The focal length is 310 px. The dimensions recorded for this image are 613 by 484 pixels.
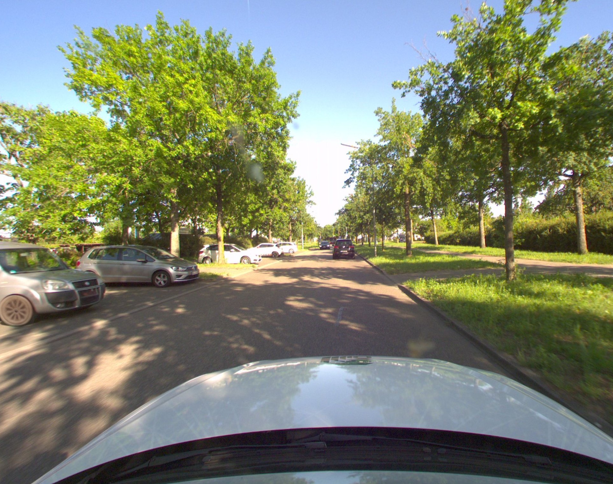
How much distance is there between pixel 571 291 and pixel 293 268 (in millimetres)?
13435

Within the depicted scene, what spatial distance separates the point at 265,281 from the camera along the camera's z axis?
12.2 m

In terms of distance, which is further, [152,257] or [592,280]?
[152,257]

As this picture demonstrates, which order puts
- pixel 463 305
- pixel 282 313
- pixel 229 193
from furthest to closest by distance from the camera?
1. pixel 229 193
2. pixel 282 313
3. pixel 463 305

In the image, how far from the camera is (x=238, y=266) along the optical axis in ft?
64.2

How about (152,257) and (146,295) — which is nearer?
(146,295)

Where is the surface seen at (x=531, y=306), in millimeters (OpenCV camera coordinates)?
(4068, 1154, 5168)

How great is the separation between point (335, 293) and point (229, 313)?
3.09m

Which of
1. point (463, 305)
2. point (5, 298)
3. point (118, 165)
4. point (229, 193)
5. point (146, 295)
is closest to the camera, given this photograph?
point (463, 305)

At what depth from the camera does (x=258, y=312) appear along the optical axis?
6.87 m

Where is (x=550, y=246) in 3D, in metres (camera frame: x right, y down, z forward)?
(17.17, 0.35, 19.87)

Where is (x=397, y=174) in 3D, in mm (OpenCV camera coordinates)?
(6155, -4480, 20116)

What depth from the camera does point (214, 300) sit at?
8810 millimetres

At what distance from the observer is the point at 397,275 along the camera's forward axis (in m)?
12.1

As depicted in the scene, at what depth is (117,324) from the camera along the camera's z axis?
6.88 metres

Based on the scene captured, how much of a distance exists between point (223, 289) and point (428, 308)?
7048 mm

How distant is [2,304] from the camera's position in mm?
7276

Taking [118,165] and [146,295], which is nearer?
[146,295]

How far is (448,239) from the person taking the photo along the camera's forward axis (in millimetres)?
41238

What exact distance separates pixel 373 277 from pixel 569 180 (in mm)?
14645

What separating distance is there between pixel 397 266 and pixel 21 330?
12585mm

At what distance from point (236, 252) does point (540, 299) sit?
62.9ft

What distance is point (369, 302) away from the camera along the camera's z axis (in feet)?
24.0
